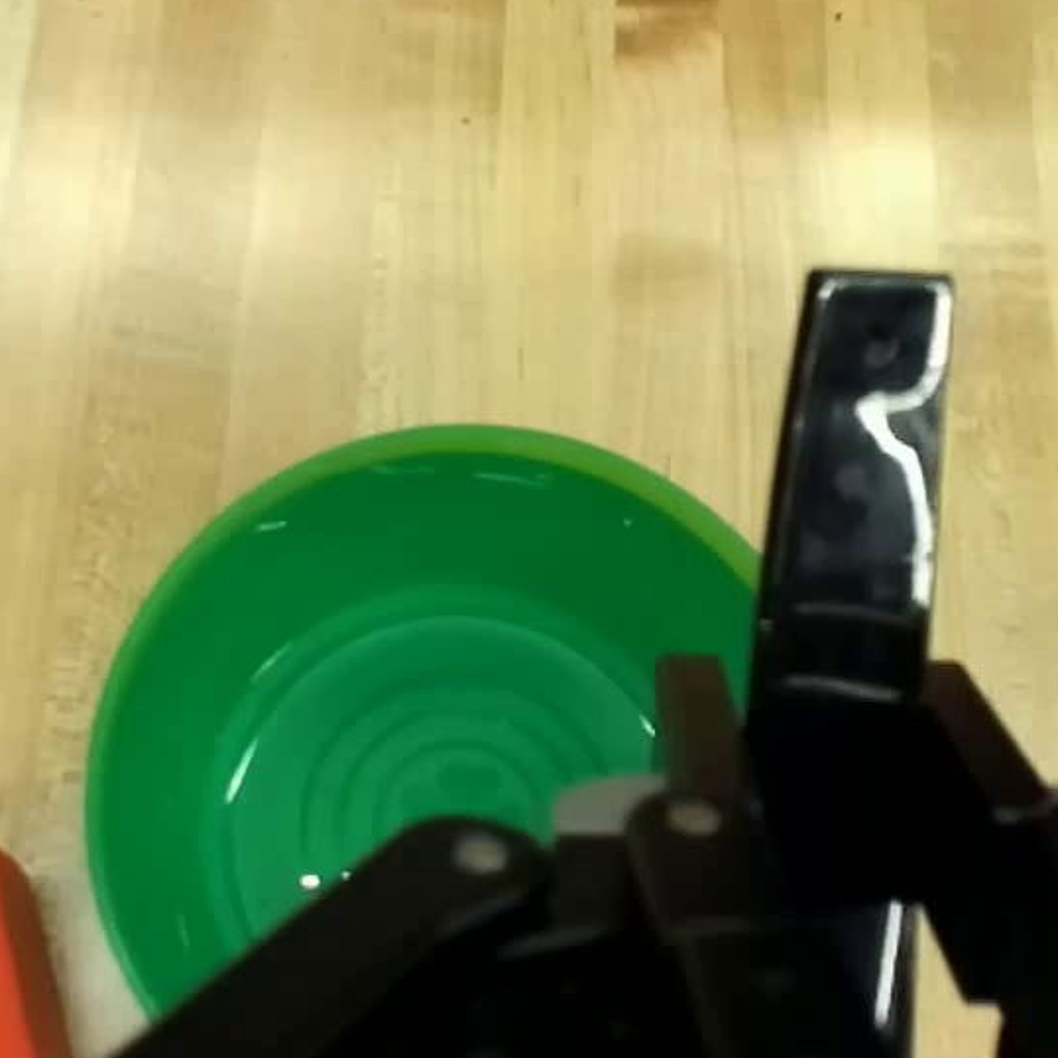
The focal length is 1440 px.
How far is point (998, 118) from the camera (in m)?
0.356
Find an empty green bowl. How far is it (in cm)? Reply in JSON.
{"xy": [423, 659], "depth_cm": 27.3}
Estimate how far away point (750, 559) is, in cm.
24.3
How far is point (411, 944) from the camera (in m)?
0.106
